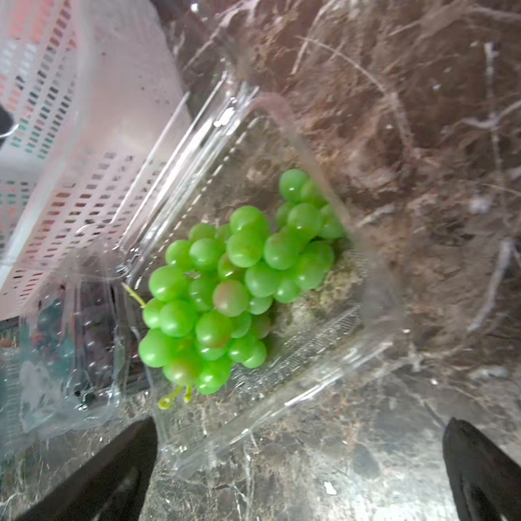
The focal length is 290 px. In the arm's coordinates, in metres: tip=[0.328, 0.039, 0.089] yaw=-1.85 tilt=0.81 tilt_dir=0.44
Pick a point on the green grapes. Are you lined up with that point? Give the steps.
Green grapes: pixel (226, 280)
Where the gripper would land if lowered vertically: (382, 381)
Error right in the image ≈ -0.065 m
Error up in the image ≈ 0.051 m
Image right, in the arm's axes = (cos(yaw), sin(yaw)) = (cos(-1.85), sin(-1.85)) = (-0.276, -0.961)
Image up, in the arm's axes = (-sin(yaw), cos(yaw)) = (0.961, -0.276)
Move = error right · image right + error up · image up = -0.065 · (-0.276, -0.961) + 0.051 · (0.961, -0.276) = (0.067, 0.048) m
Target = tip + move = (0.328, 0.039) + (0.067, 0.048) = (0.395, 0.087) m
Length of the move = √(0.067² + 0.048²) = 0.082 m
Lined up (within 0.02 m)? 0.082 ≥ 0.02, so no
